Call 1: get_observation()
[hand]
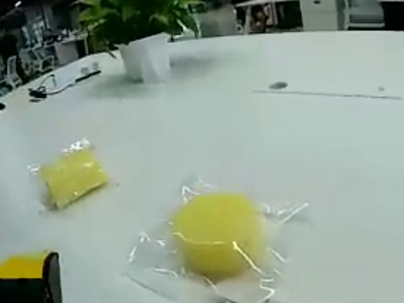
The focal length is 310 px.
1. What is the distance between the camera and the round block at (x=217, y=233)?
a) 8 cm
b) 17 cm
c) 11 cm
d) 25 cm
d)
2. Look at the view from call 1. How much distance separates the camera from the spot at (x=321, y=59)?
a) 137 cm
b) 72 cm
b)
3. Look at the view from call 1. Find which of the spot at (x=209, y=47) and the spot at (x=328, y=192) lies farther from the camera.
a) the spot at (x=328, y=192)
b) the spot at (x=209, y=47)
b)
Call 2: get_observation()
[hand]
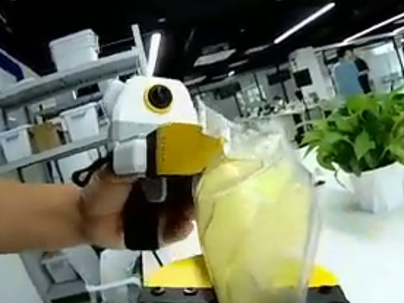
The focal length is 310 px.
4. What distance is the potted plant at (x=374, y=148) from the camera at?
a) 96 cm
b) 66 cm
b)
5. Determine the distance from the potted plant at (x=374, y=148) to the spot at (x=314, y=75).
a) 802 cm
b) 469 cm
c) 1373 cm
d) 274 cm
b)
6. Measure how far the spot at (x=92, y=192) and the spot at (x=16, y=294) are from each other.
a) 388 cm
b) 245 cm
b)
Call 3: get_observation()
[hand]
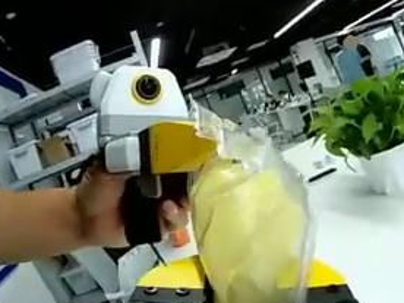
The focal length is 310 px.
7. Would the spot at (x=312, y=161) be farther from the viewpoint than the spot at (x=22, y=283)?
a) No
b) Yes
a)
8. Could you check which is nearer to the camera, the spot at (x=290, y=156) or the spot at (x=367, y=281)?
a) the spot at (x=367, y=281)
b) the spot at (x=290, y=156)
a)
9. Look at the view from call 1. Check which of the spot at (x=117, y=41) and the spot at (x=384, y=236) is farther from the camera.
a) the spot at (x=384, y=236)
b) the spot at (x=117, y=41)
b)
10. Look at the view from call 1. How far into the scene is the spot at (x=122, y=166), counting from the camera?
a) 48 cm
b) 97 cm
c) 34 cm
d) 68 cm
a)
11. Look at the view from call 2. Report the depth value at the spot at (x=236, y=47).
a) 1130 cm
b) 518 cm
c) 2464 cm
b)
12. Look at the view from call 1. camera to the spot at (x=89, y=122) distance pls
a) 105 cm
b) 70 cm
b)
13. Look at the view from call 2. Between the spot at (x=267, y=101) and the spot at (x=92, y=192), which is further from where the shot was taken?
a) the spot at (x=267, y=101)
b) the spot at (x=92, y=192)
a)
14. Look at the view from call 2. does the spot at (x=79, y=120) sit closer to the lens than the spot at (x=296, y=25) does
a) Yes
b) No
a)
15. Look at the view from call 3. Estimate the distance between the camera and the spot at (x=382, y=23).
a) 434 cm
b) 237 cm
a)
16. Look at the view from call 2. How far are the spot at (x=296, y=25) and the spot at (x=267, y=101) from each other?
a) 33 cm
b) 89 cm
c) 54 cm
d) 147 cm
d)
